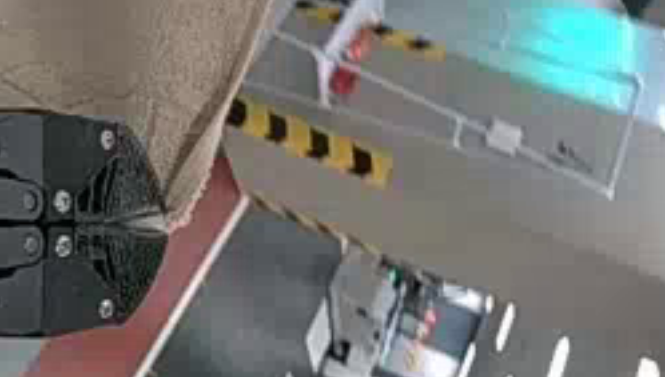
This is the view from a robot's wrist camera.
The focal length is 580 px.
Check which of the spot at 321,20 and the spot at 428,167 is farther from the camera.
the spot at 321,20
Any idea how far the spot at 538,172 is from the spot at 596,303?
0.65 metres
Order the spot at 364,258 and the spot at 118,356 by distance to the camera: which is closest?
the spot at 118,356
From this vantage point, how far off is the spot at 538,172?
2.18 metres
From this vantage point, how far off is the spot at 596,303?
2.34 metres
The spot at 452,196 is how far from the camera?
2.20 metres
